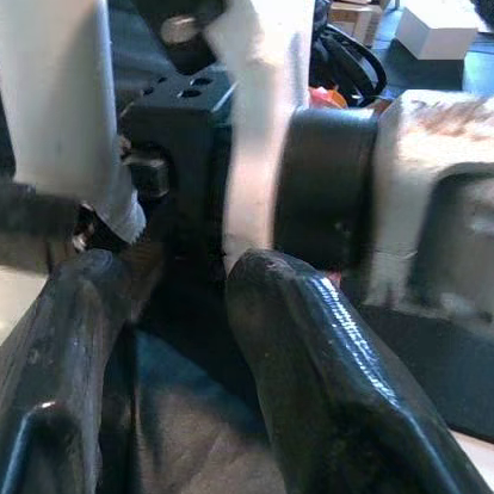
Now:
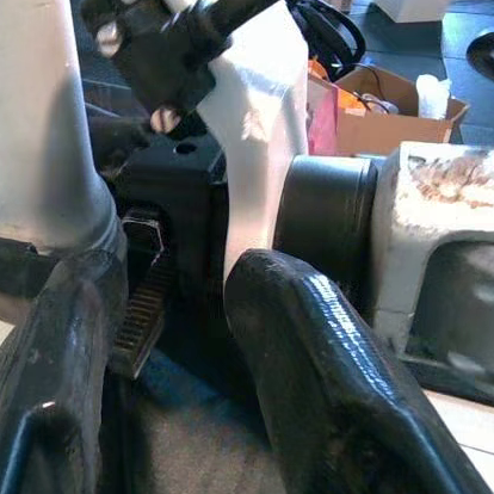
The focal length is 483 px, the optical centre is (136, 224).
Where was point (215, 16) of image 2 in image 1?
moved
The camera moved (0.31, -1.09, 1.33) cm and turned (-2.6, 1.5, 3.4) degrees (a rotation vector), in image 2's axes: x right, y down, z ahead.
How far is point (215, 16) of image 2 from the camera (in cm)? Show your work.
Same point in image 1: it moved, so can't triangulate
Depth by eye: about 8.1 cm
